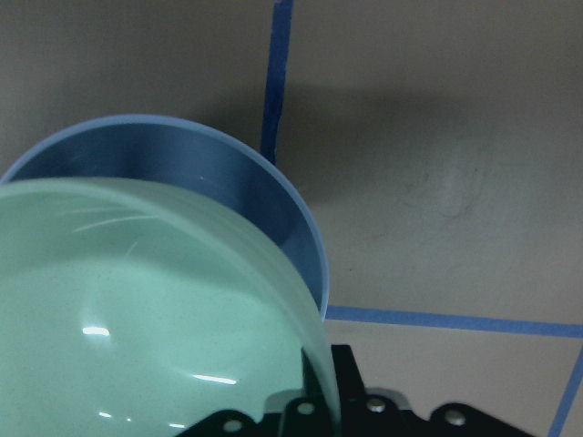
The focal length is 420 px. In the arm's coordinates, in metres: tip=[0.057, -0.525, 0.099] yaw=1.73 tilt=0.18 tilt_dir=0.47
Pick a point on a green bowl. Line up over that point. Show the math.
Green bowl: at (155, 313)
Spot straight below the gripper: (304, 264)
Error right in the image ≈ -0.073 m
Error up in the image ≈ 0.009 m (measured in the arm's xy plane; from this camera angle, the point appears below the landing spot)
Image right, in the arm's axes = (cos(yaw), sin(yaw)) = (cos(1.73), sin(1.73)) = (-0.159, 0.987)
Image up, in the arm's axes = (-sin(yaw), cos(yaw)) = (-0.987, -0.159)
Move = error right * image right + error up * image up = -0.073 * (-0.159, 0.987) + 0.009 * (-0.987, -0.159) = (0.003, -0.073) m
Goal = tip + move = (0.057, -0.525) + (0.003, -0.073) = (0.060, -0.598) m
Distance to move = sqrt(0.003^2 + (-0.073)^2) = 0.073 m
Lined up before moving (within 0.02 m)? 0.073 >= 0.02, so no
